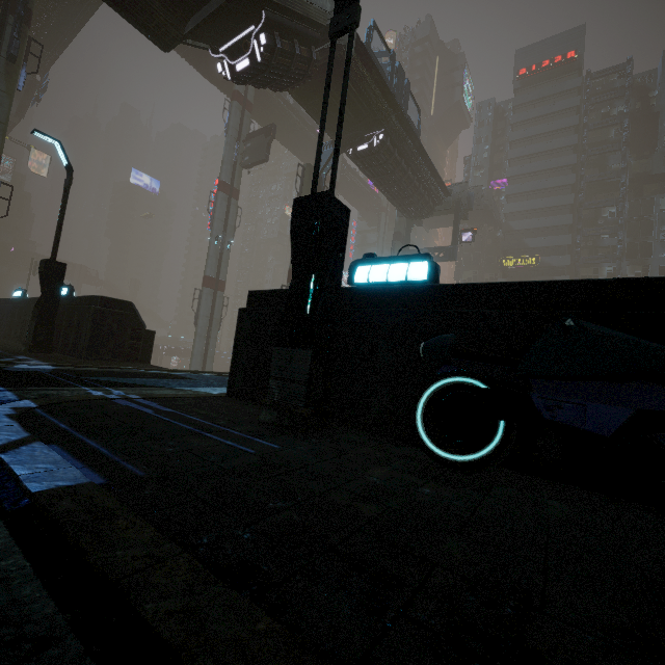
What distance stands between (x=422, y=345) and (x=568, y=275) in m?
53.9

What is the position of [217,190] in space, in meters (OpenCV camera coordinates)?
(-10.60, -13.09, 30.69)

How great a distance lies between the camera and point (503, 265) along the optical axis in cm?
5103

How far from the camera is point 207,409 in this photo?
4617 mm

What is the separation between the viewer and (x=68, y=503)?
5.44ft

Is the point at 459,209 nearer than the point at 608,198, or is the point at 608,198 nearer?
the point at 459,209

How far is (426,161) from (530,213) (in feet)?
107

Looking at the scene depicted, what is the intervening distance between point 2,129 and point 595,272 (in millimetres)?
62814

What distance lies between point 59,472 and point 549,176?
2492 inches

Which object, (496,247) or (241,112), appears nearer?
(241,112)

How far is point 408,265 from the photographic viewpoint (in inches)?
174

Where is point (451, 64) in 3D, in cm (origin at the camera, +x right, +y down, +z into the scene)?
(2417, -5437, 6756)

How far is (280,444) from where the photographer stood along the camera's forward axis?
331 centimetres

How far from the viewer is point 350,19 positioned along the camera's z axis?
4633 mm

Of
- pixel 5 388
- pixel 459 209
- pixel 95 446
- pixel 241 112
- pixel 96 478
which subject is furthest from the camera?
pixel 459 209

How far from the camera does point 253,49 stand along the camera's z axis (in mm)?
14734

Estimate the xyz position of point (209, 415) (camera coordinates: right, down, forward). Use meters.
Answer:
(-1.59, 1.07, 4.29)

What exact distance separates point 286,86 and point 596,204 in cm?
5088

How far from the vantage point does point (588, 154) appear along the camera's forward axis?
4784cm

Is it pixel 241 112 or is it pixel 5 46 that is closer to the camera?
pixel 5 46

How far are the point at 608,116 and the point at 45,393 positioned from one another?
231 feet

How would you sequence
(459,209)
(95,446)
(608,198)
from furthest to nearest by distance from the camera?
(608,198)
(459,209)
(95,446)

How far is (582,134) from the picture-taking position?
50281mm
